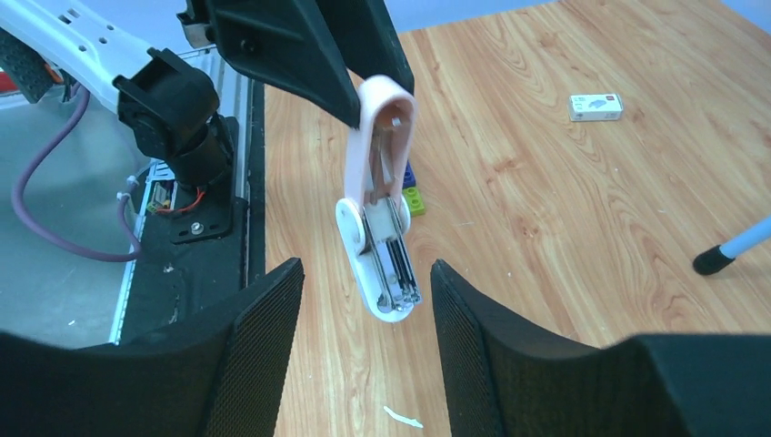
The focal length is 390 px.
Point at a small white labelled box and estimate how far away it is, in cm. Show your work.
Position in the image: (590, 106)
Opposite edges: (568, 108), (622, 106)
Apparent span = sqrt((622 - 568)^2 + (108 - 106)^2) = 54 px
Real span ≈ 6.2 cm
Distance from the camera = focal length * real span / apparent span = 390 * 6.2 / 54 = 44.8 cm
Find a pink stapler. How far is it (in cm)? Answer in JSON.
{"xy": [373, 209], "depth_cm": 17.6}
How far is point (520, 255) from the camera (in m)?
0.38
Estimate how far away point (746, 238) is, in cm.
31.7
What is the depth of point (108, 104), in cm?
37.4
